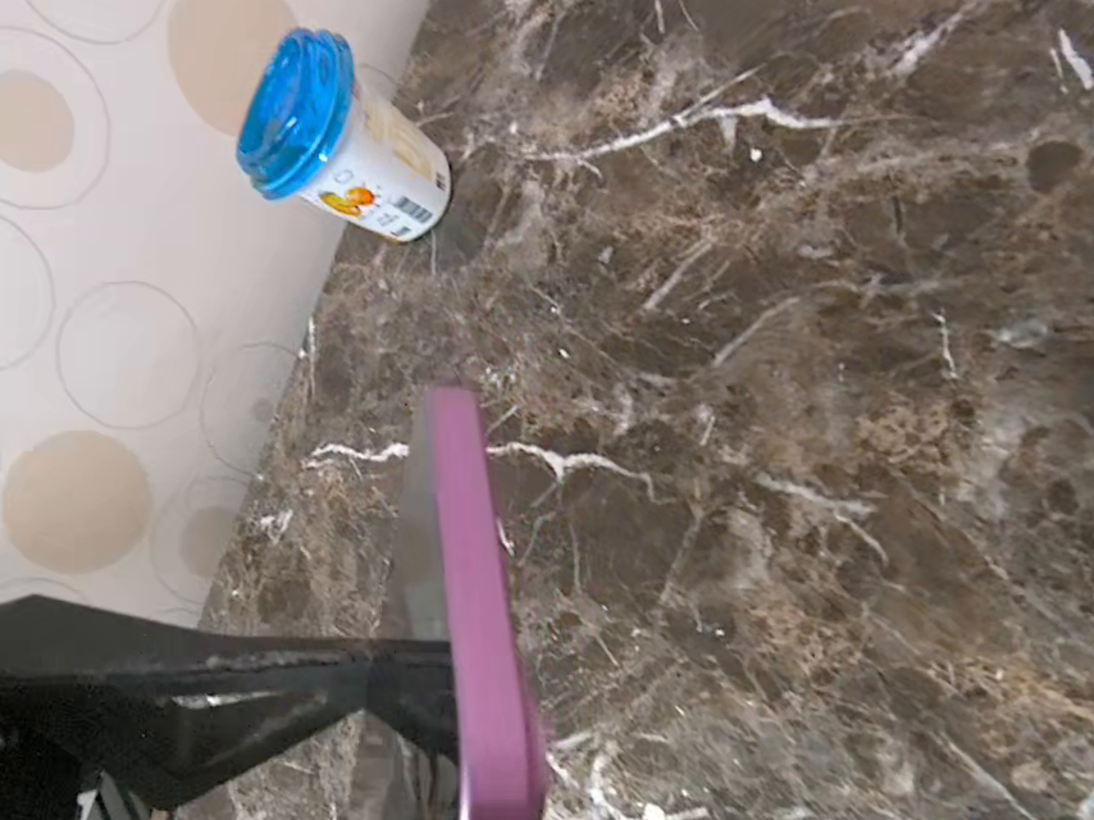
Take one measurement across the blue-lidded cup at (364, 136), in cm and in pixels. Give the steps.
Real size ≈ 12.1 cm
Edges: (252, 99), (446, 163)
Size in the image = √((446 - 252)² + (163 - 99)²) = 204 px
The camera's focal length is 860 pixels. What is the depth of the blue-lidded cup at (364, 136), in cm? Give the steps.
Distance = focal length · real size / size in the image = 860 · 12.1 / 204 = 51.0 cm
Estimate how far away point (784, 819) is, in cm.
29.3
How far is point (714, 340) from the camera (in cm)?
36.6
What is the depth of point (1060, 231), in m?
0.275
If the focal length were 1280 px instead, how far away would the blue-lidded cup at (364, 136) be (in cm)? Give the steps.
Distance = focal length · real size / size in the image = 1280 · 12.1 / 204 = 75.9 cm
